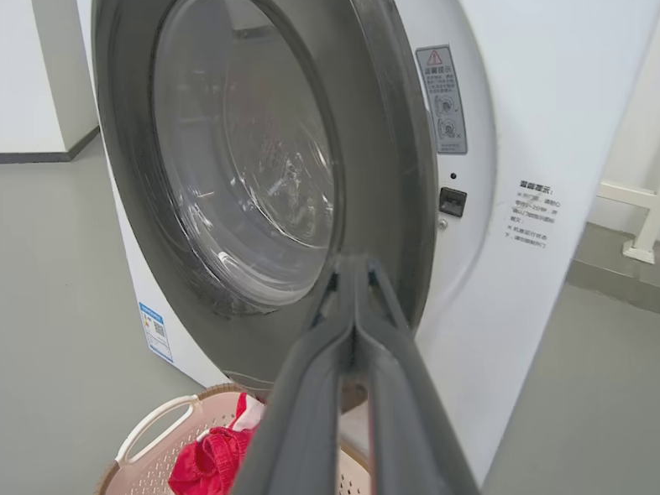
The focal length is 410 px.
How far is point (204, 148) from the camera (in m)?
0.55
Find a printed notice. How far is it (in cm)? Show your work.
Location: (532, 211)
Edges: (525, 243), (542, 185)
Apparent size = √((542 − 525)² + (243 − 185)²) = 60 px
Actual size ≈ 5.0 cm
Depth = focal length × actual size ÷ apparent size = 410 × 5.0 ÷ 60 = 34.2 cm
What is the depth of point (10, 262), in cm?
116.4
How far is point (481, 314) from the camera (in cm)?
37.9
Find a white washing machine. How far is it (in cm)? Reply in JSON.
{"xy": [369, 52], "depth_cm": 23.1}
